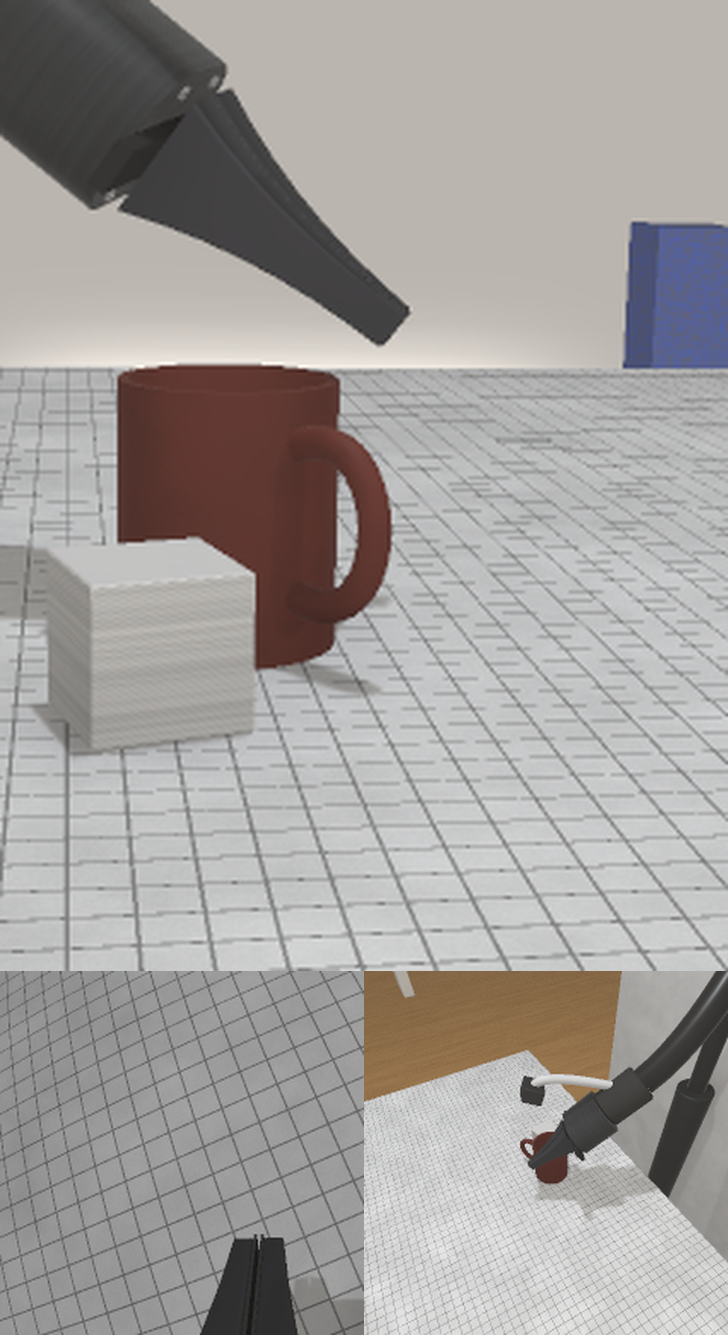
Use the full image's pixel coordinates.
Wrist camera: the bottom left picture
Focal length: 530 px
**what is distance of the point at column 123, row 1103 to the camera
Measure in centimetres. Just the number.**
26.4

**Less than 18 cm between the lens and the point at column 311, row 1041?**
Nope

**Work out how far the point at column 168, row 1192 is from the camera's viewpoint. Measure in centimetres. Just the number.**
24.1

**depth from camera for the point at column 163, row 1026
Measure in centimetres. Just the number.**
26.9

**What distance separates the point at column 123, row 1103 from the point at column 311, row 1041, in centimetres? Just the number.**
9.8

